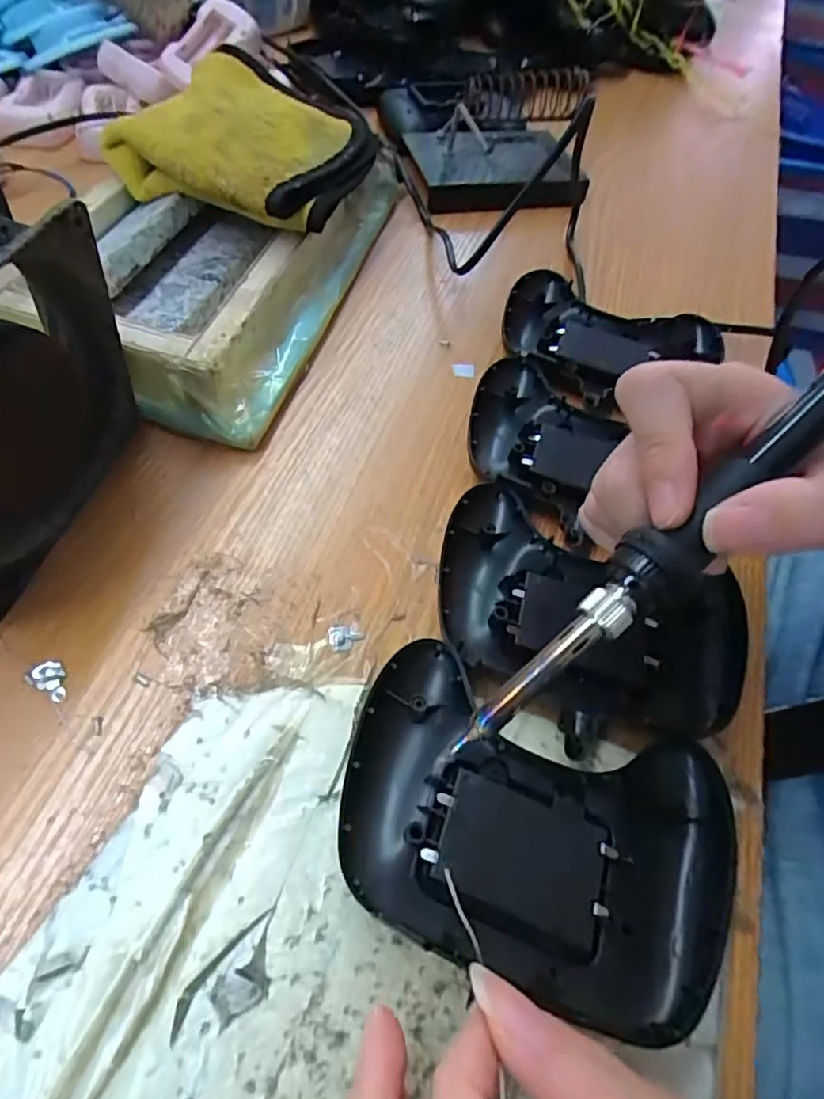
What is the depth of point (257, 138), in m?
0.35
